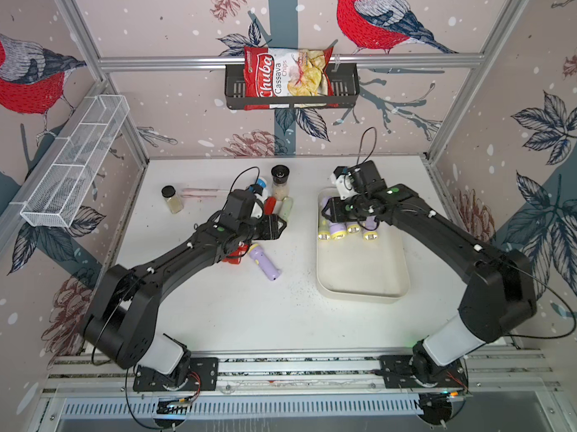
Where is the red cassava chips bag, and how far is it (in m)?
(268, 72), 0.886 m
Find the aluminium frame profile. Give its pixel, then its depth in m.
(103, 59), 0.941 m
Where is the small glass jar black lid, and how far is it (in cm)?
(175, 203), 102.5 cm
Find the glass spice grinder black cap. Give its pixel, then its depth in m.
(280, 173), 1.024 m
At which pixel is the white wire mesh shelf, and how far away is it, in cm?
(54, 199), 71.2 cm
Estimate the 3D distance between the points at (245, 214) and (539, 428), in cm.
83.2
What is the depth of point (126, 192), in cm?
116.6
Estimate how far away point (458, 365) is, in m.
0.75
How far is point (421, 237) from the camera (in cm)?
64.2
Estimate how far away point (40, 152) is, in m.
0.75
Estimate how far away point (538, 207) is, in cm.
76.7
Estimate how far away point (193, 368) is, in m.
0.75
